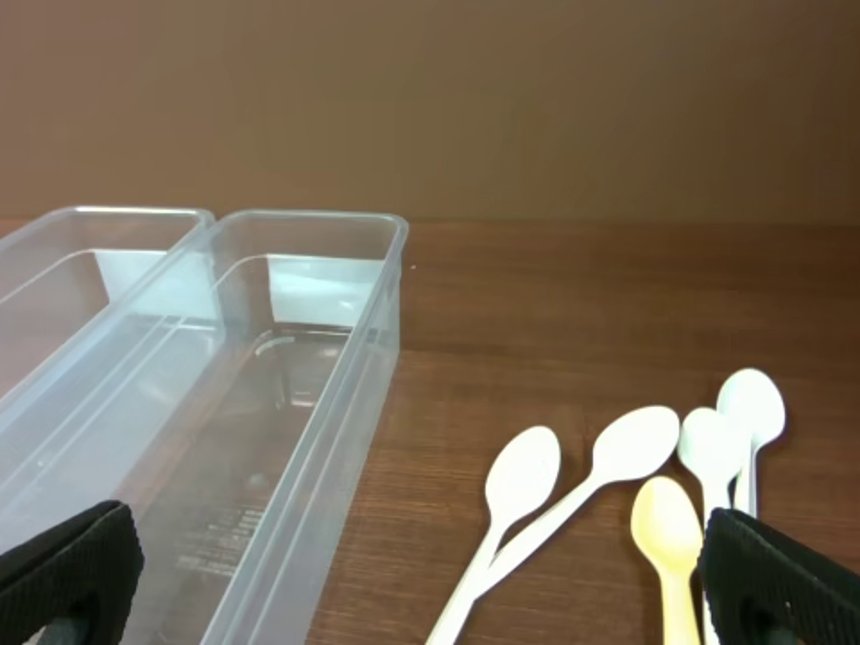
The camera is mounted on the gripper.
Would a person facing the camera see the broad white spoon at (525, 466) to the right of the glossy white spoon at (749, 404)?
Answer: Yes
If a crop mistakenly cut the part of the container at (199, 420) out of the photo, which half was removed, right or left?
Answer: Left
Seen from the camera, would moving leftward make the gripper's sideways miss of the glossy white spoon at (749, 404) worse?
Answer: Yes
